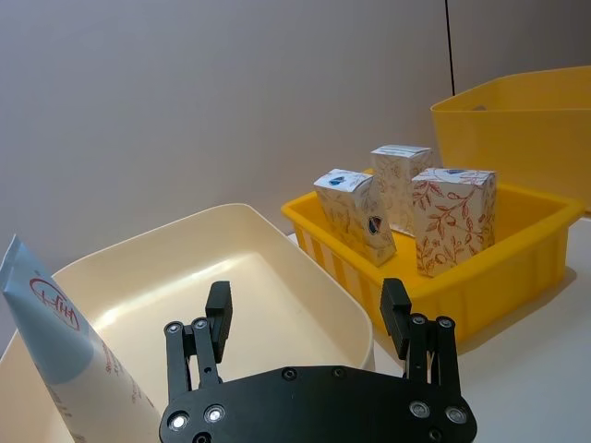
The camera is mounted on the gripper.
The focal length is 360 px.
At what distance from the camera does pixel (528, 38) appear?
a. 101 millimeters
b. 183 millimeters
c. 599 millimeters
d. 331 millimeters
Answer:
c.
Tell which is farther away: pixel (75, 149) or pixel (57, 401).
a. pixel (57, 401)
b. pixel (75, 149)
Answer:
b.
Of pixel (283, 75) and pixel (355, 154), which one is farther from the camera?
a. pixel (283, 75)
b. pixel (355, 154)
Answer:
b.
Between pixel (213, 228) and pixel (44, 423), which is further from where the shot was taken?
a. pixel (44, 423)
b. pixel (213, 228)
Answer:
b.
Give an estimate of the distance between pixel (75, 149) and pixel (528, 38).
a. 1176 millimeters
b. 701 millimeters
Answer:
b.
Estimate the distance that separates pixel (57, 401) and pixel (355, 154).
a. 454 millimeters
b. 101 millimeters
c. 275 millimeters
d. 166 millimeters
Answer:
a.
